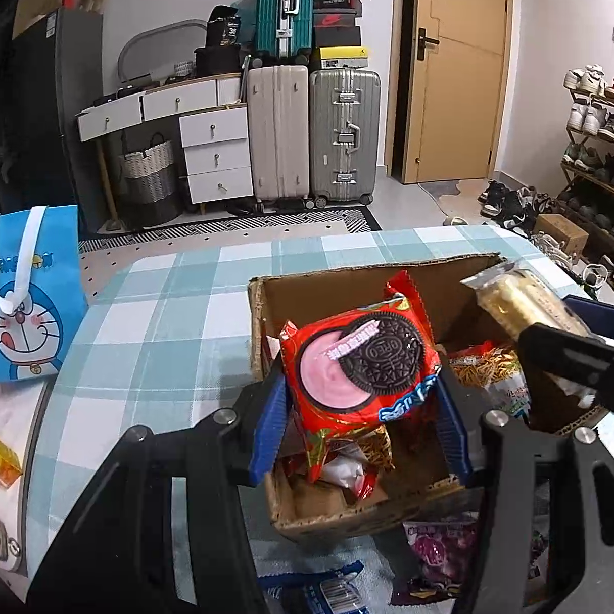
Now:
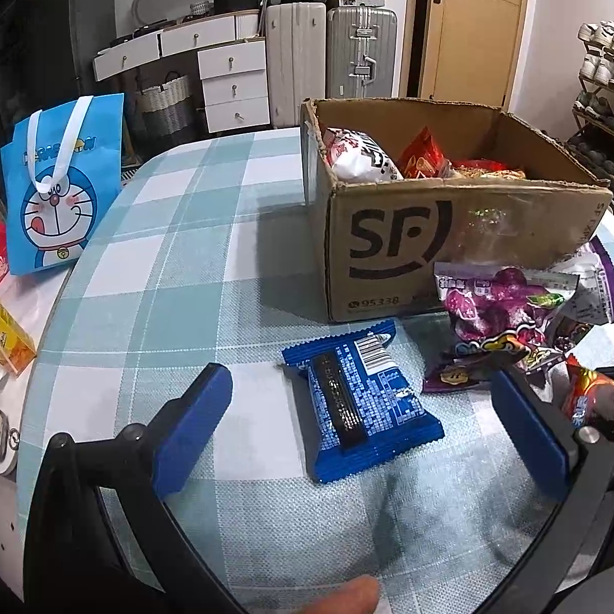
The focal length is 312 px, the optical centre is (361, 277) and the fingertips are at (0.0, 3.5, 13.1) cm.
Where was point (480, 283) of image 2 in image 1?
[453, 527]
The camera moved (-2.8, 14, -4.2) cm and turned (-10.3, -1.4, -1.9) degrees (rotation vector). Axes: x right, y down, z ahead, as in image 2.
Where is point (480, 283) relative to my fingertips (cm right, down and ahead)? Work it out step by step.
Same point in image 1: (453, 527)
Lens distortion: too large to triangulate
Depth ≈ 22.7 cm
Right of the camera ≈ 9.1 cm
Down from the camera ≈ 0.5 cm
Offset = (right, down, depth) − fingertips = (9.1, 0.5, 22.7) − (0.0, 3.5, 13.1) = (9.1, -3.0, 9.6) cm
Between the fingers? no
